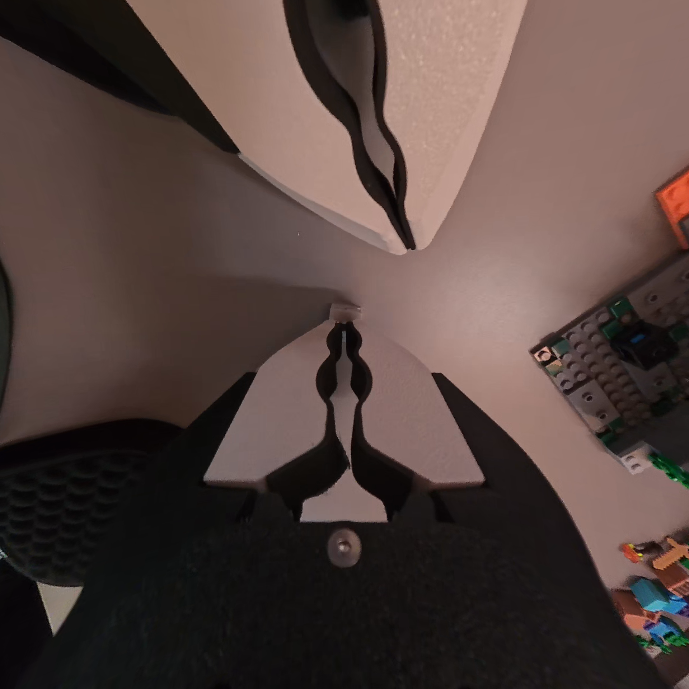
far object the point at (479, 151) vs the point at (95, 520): the point at (95, 520)
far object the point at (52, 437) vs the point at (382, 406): the point at (52, 437)
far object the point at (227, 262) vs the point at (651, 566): the point at (651, 566)
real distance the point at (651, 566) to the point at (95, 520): 40.9 centimetres
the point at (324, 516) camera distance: 21.4 centimetres
